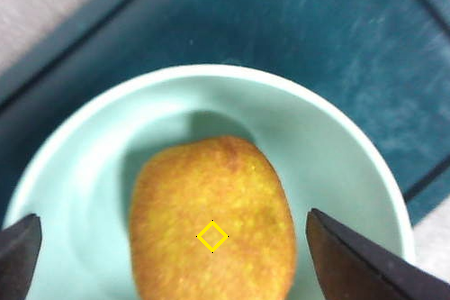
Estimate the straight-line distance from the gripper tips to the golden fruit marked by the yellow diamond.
about 1.4 cm
